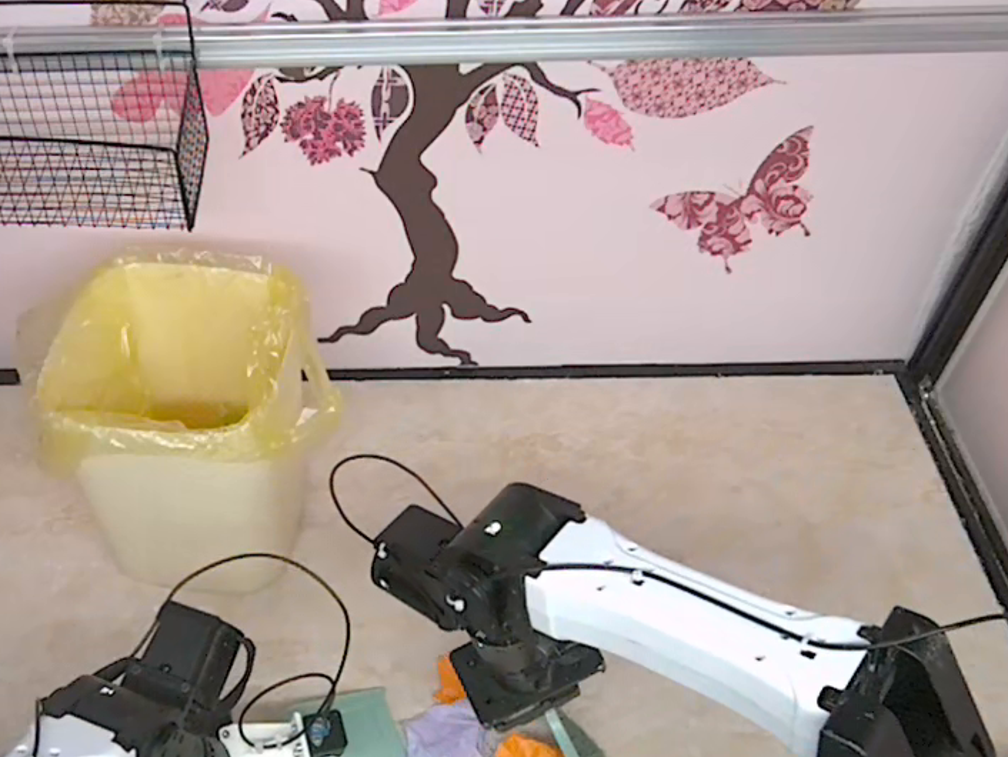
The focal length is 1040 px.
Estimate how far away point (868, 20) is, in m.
0.940
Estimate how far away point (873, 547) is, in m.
1.077
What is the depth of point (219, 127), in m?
1.015
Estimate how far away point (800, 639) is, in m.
0.525
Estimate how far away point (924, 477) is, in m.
1.138
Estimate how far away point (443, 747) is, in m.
0.924
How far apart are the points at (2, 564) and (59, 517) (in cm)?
7.5
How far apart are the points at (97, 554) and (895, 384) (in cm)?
93.3
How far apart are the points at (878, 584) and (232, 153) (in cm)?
78.9
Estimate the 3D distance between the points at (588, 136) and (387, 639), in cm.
54.5
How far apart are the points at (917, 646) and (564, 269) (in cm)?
75.4
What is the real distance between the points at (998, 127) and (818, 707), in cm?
84.3
